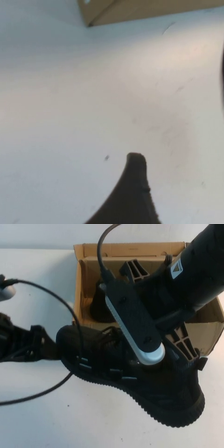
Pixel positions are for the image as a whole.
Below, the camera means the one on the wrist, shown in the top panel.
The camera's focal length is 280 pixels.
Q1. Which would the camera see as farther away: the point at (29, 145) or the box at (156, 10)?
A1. The box at (156, 10).

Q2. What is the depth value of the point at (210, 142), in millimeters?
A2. 341 mm.

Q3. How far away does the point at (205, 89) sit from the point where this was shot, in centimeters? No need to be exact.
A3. 34 cm.

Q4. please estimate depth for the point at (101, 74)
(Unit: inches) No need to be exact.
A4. 11 in.

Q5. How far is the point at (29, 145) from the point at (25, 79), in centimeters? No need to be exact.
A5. 6 cm.

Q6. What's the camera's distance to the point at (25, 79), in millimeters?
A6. 247 mm.

